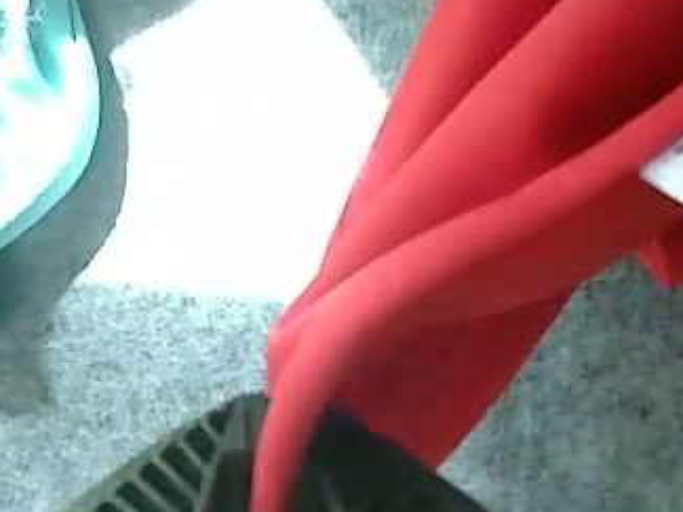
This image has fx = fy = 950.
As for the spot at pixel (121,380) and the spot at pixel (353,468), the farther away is the spot at pixel (121,380).
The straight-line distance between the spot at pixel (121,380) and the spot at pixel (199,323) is 0.024 m.
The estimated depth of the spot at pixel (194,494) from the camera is 0.110 m.
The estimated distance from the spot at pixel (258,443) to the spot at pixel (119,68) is 0.110 m.
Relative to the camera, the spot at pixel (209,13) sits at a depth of 0.198 m.
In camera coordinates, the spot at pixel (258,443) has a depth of 0.124 m.
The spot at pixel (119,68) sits 0.204 m from the camera.
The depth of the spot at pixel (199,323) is 0.212 m.
